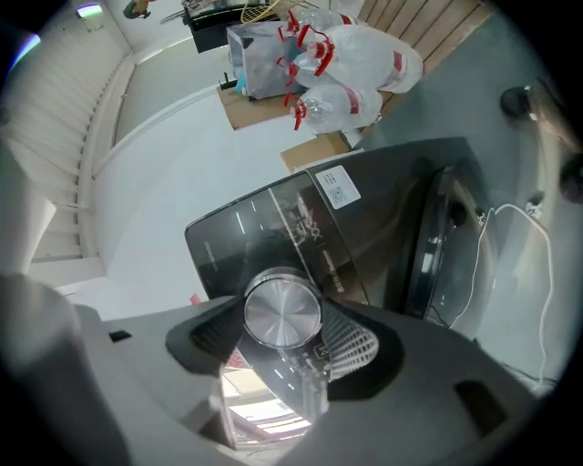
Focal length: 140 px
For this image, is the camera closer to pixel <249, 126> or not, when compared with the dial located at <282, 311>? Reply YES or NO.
NO
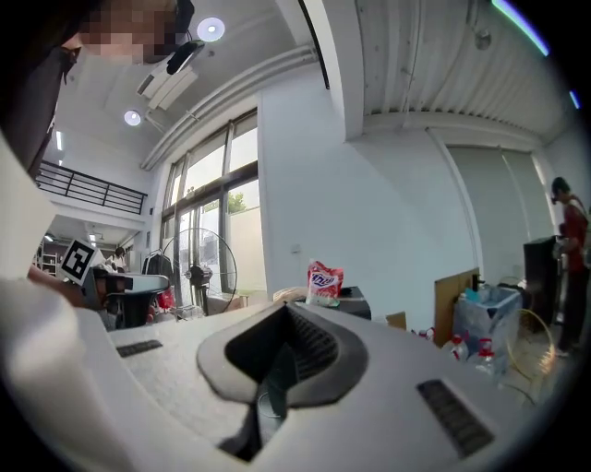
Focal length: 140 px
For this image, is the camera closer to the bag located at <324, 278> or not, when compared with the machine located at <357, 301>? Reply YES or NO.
NO
